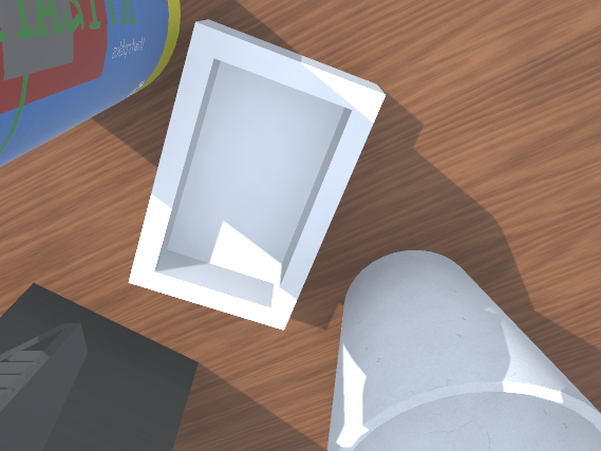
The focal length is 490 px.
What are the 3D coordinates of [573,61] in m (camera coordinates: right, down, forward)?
(0.090, -0.054, 0.160)

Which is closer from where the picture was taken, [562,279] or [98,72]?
[98,72]

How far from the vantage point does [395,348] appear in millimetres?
132

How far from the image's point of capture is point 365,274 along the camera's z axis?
187 millimetres

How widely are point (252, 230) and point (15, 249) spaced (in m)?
0.095

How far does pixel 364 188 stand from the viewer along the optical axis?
7.05 inches

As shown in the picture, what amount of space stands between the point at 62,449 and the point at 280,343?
89 mm

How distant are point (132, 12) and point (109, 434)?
133 millimetres

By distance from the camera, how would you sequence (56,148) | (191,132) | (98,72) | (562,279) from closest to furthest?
(98,72) < (191,132) < (56,148) < (562,279)

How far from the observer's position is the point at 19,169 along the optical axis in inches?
6.99

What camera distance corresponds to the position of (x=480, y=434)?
0.171 meters

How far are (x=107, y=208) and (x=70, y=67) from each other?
0.106 meters

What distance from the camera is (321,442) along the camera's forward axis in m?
0.234

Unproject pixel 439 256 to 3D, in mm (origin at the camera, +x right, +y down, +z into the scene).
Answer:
(54, 12, 188)

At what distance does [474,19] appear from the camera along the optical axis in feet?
0.507

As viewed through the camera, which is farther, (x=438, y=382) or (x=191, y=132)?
(x=191, y=132)

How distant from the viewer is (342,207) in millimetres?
182
